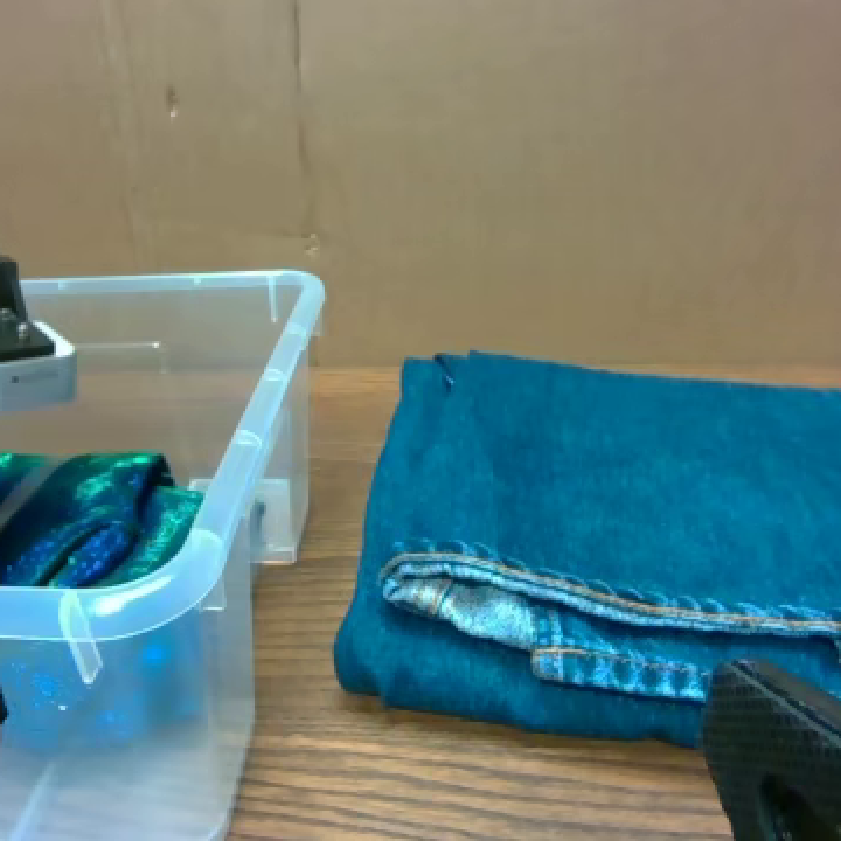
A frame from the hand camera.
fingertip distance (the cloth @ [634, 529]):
276 mm.
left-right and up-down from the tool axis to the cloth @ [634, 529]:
Right: 126 mm, down: 115 mm.
